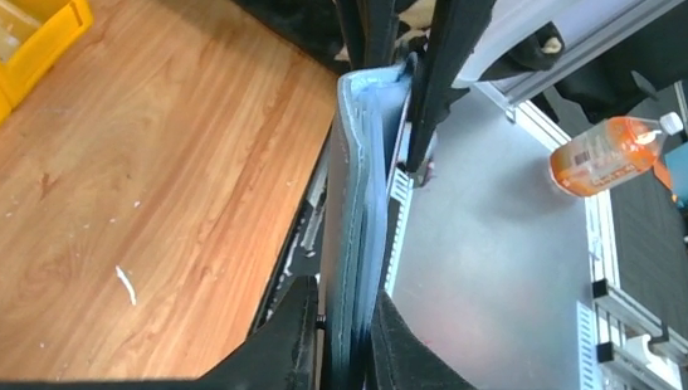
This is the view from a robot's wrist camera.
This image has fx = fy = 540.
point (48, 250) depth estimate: 0.393 metres
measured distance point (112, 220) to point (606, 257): 0.780 metres
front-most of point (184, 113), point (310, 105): point (184, 113)
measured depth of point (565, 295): 0.787 metres
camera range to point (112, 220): 0.430 metres
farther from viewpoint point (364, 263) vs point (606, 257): point (606, 257)
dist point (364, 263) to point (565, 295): 0.766 metres
